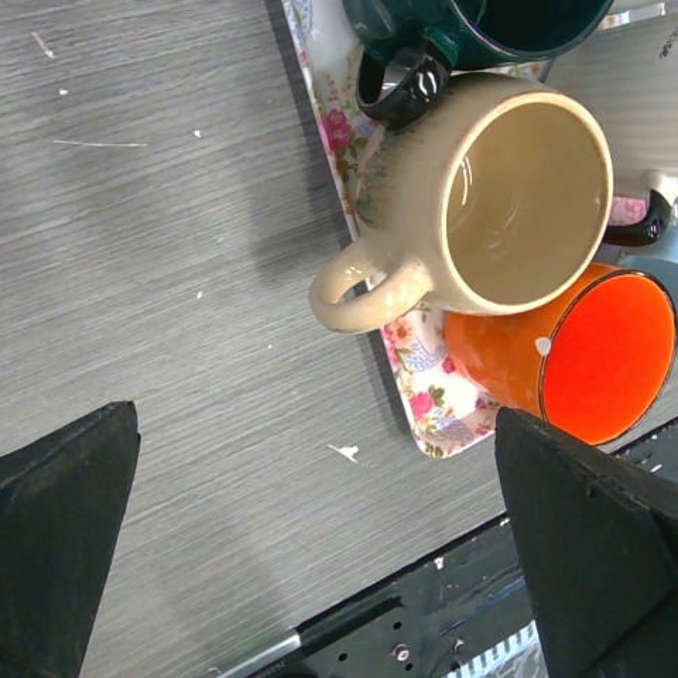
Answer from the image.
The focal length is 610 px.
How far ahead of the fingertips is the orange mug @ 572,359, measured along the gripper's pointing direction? Around 8.9 centimeters
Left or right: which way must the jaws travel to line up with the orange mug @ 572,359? Right
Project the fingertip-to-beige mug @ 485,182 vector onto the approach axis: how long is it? Around 16.5 centimeters
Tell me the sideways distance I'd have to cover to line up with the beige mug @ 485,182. 8.0 centimeters right
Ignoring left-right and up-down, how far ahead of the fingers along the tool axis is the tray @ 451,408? Around 12.4 centimeters
